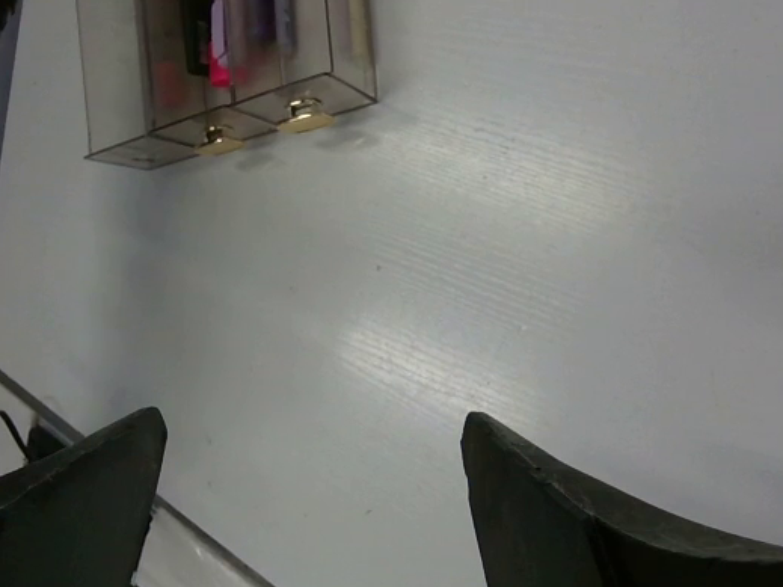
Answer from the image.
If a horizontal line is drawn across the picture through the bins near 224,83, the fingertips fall below it.
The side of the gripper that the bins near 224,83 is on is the left.
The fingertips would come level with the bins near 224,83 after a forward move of 0.374 m.
